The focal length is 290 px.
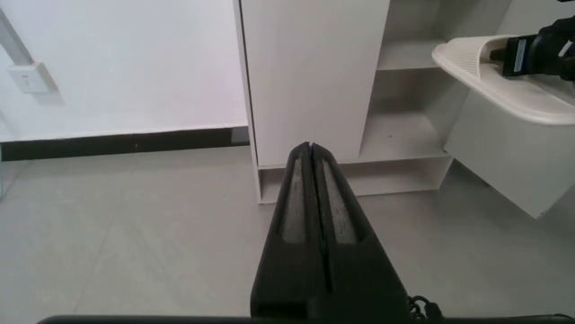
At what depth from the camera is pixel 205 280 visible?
55.9 cm

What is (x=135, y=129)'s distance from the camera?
75.6 centimetres

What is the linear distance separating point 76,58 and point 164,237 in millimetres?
431

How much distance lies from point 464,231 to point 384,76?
1.305 feet

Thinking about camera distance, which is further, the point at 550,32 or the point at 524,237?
the point at 524,237

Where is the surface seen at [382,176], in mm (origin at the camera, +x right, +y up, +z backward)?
(240, -26, -721)

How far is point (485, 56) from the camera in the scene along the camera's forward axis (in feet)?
1.032

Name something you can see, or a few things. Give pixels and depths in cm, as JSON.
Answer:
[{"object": "white slippers", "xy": [512, 85], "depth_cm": 28.8}]

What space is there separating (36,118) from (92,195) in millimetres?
236

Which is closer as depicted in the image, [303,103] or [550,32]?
[550,32]

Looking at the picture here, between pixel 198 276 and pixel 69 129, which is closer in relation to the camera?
pixel 198 276

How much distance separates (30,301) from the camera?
1.745 ft

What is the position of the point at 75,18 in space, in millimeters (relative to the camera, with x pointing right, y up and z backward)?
(-420, 297, -589)

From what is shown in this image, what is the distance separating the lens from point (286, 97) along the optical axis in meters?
0.497

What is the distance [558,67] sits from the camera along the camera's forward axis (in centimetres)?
26.5

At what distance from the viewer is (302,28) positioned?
426mm

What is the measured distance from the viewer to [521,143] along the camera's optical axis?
462mm

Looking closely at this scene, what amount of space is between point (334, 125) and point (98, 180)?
0.597m
